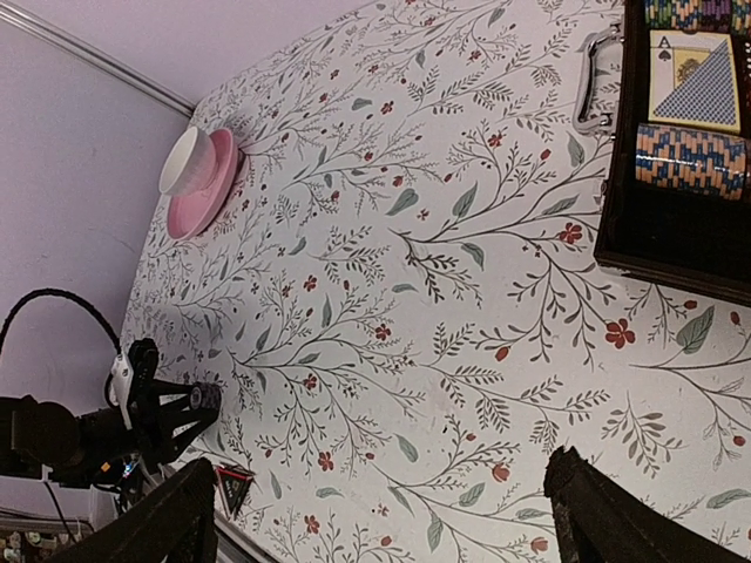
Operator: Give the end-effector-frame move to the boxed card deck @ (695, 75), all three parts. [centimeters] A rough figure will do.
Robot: About 21 cm right, 13 cm up and 16 cm forward.
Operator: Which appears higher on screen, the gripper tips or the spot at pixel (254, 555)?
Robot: The gripper tips are higher in the frame.
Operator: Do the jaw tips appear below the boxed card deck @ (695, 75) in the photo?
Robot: Yes.
